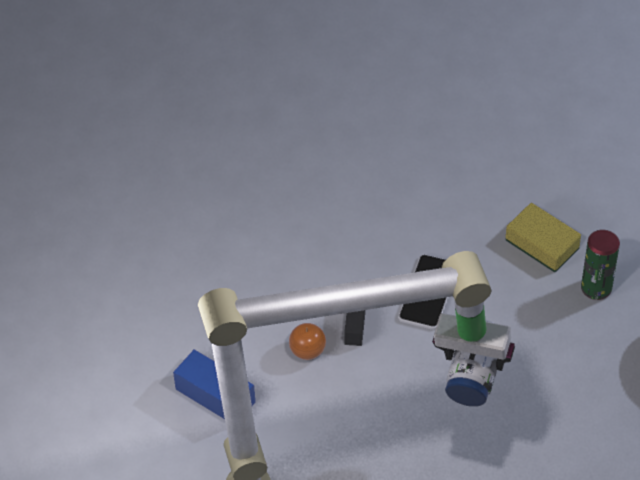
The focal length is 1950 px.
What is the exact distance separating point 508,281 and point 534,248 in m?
0.07

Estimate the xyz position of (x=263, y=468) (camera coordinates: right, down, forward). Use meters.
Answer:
(-0.086, 0.349, 2.976)

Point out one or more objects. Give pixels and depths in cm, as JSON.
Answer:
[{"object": "sponge", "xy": [543, 237], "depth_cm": 333.0}]

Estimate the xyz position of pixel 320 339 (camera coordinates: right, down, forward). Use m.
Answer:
(0.001, 0.164, 3.202)

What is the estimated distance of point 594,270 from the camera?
3.23 metres

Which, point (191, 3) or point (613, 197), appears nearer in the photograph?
point (613, 197)

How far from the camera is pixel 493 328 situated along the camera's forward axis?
2887 mm

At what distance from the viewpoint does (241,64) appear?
143.34 inches

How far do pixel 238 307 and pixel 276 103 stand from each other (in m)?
0.97

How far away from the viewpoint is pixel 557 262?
3312 mm

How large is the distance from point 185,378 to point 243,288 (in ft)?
0.79

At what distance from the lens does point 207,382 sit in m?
3.15

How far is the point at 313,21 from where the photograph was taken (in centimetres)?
370.5

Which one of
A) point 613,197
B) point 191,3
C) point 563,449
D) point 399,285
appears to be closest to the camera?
point 399,285

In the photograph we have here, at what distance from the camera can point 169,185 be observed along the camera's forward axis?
11.375ft

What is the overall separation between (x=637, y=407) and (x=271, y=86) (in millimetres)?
933

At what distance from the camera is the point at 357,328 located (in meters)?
3.22

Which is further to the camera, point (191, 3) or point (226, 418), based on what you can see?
point (191, 3)
